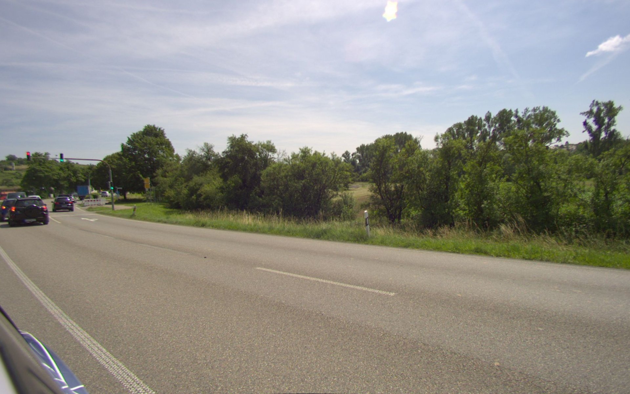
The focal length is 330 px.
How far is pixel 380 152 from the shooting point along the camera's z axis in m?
18.9

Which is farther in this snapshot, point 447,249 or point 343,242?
point 343,242

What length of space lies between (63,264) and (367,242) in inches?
317

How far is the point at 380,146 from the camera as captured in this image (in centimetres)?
1876

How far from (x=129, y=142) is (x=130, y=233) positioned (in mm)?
56256

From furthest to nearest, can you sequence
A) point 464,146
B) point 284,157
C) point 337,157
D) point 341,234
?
point 284,157, point 337,157, point 464,146, point 341,234

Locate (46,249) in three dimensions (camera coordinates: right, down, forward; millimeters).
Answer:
(-8299, 1644, 10294)

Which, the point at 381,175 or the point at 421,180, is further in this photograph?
the point at 381,175

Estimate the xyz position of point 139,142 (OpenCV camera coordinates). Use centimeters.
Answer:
(-3246, -997, 6239)

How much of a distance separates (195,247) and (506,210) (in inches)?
609

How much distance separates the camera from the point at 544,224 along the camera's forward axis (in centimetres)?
1414

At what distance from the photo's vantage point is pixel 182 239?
12240 mm

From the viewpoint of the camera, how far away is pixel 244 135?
31235mm

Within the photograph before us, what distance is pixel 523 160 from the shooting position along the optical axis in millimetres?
14392

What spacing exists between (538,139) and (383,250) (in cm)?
1048

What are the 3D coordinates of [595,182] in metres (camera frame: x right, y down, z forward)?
(11.42, -0.52, 13.12)

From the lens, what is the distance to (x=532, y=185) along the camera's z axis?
47.4ft

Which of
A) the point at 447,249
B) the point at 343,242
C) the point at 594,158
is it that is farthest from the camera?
the point at 594,158

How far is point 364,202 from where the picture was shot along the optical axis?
2014cm

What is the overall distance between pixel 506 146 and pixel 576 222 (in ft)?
14.0

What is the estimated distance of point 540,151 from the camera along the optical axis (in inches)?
549

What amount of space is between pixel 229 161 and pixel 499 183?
805 inches

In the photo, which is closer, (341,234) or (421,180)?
(341,234)
